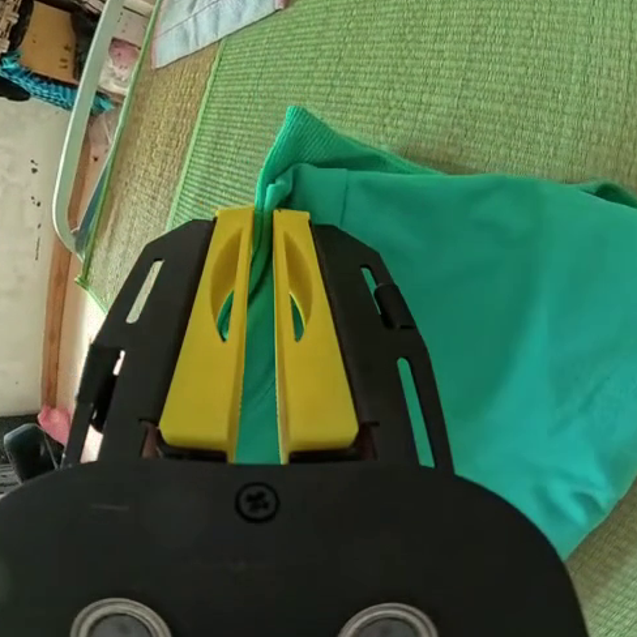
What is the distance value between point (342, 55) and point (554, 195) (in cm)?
24.7

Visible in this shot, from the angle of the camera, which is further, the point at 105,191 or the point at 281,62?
the point at 105,191

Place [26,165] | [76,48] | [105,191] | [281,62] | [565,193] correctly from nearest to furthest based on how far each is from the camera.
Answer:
1. [565,193]
2. [281,62]
3. [105,191]
4. [76,48]
5. [26,165]

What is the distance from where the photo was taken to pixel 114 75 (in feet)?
5.12

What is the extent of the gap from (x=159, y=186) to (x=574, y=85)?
1.827ft

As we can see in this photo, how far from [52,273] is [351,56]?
3.25 meters

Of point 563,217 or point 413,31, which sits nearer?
point 563,217

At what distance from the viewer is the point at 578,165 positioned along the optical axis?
0.20 metres

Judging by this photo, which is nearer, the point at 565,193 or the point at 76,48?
the point at 565,193

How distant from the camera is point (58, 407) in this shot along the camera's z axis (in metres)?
3.00

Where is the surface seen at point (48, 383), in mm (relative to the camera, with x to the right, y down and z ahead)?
(-2546, 787, 2994)

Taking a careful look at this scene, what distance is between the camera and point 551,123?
0.685 ft

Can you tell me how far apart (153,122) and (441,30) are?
1.683 feet

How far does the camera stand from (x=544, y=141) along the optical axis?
214 mm

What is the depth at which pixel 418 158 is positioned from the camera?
27.3 cm

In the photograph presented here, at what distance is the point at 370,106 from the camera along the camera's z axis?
0.29m

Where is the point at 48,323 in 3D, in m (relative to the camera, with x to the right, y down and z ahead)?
(-2.377, 0.175, 2.754)

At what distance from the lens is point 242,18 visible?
0.37 metres

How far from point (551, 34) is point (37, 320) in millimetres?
3653

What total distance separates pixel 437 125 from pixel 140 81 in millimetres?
628

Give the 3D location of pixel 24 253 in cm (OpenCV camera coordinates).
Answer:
(-238.5, -39.0, 234.6)

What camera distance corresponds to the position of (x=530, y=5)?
0.626ft

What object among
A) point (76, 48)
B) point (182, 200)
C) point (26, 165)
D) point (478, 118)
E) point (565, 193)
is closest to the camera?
point (565, 193)
